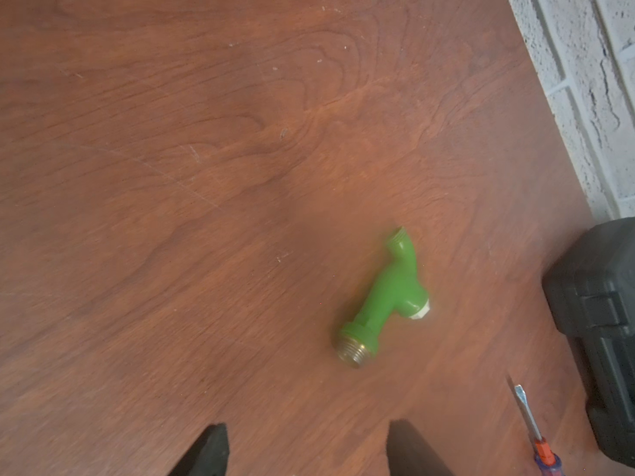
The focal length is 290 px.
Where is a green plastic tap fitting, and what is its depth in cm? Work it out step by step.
Pixel: (383, 296)
Opposite edges: (361, 363), (416, 258)
Span in the image = sqrt((416 - 361)**2 + (363 - 258)**2) = 119 px
Real span ~ 8.8 cm
Distance = focal length * real span / span in the image = 290 * 8.8 / 119 = 21.4 cm
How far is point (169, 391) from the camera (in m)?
0.155
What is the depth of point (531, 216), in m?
0.355
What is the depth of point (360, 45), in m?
0.252
